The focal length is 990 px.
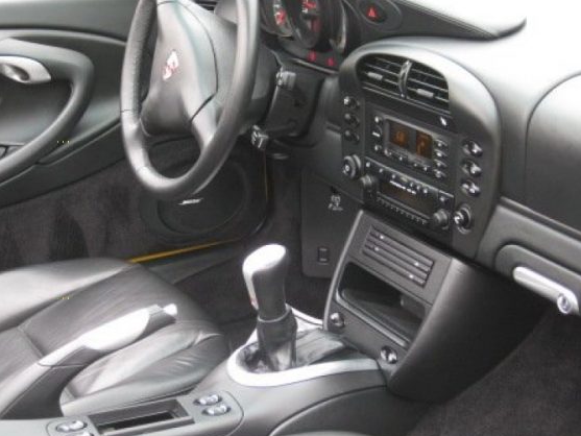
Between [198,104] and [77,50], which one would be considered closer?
[198,104]

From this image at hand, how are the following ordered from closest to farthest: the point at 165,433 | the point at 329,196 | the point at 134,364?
the point at 165,433
the point at 134,364
the point at 329,196

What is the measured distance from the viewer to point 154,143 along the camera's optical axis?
228cm

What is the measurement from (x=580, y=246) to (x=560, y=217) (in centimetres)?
5

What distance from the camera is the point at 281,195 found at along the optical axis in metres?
2.50

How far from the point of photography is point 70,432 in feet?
4.58

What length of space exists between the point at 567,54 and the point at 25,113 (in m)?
1.38

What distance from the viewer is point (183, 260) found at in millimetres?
2480

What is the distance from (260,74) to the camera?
6.20 feet

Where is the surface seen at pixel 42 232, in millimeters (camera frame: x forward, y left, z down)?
(2382, 603, 34)

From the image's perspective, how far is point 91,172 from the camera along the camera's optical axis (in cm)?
241

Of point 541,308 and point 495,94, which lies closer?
point 495,94

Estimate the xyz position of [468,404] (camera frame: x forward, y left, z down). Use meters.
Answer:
(1.89, -0.34, 0.36)

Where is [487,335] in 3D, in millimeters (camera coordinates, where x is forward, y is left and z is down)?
(1737, -346, 206)

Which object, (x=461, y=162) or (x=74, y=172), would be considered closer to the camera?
(x=461, y=162)

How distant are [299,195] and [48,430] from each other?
1.20 meters

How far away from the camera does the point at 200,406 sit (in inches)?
60.4

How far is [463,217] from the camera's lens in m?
1.59

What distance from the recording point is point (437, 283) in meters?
1.68

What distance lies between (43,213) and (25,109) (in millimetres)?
254

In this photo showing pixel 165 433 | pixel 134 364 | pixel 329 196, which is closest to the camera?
pixel 165 433

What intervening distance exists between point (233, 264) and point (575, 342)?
3.11 ft

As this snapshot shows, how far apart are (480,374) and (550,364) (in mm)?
171
